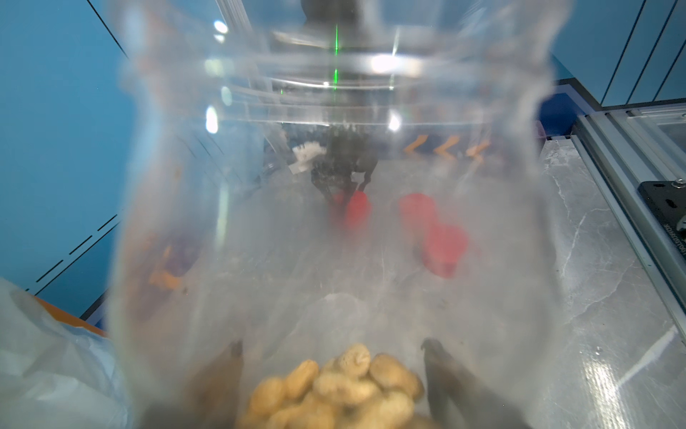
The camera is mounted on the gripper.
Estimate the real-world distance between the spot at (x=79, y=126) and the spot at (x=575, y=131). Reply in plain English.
A string stretched from the spot at (x=79, y=126) to the spot at (x=575, y=131) would measure 90.1 cm.

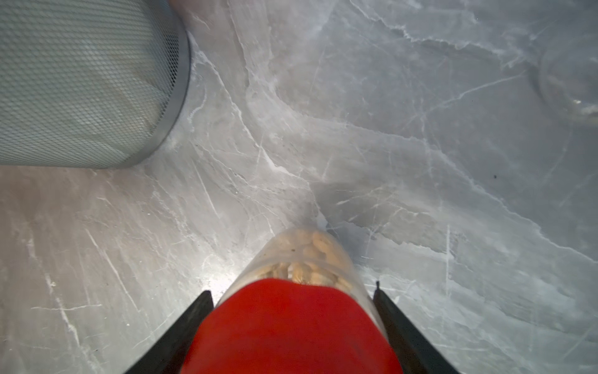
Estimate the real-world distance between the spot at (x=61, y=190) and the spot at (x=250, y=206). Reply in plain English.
A string stretched from the spot at (x=61, y=190) to the spot at (x=250, y=206) would measure 28.3 cm.

